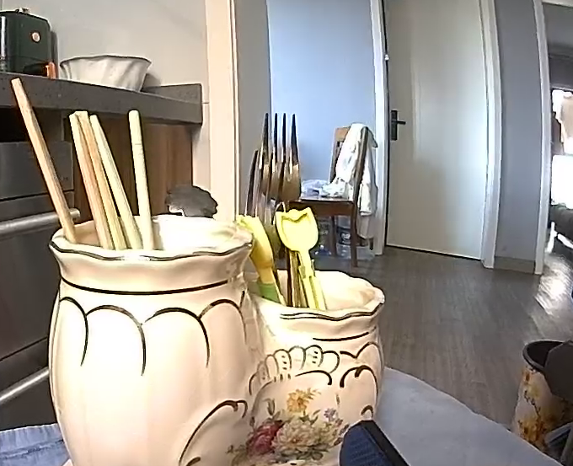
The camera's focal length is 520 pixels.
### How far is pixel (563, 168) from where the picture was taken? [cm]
402.9cm

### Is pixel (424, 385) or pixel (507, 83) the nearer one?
pixel (424, 385)

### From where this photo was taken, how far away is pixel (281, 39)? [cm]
368.8cm

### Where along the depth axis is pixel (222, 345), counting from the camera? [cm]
19.4cm

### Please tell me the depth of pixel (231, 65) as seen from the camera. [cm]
108.3cm

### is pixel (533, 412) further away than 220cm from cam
nope

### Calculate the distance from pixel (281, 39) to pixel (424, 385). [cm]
361.6cm

